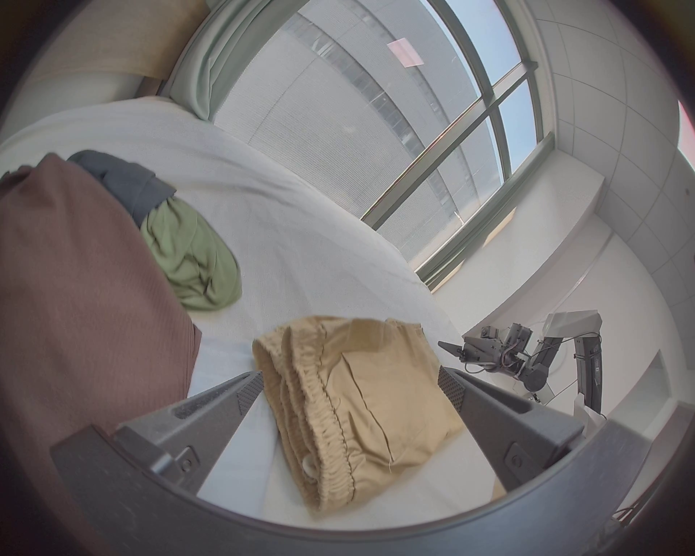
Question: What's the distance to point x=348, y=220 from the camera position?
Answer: Roughly 101 cm.

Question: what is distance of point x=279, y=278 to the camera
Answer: Roughly 26 cm.

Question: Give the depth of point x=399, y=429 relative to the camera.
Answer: Roughly 16 cm.

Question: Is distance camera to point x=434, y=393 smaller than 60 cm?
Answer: Yes.

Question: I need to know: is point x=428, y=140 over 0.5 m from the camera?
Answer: Yes.

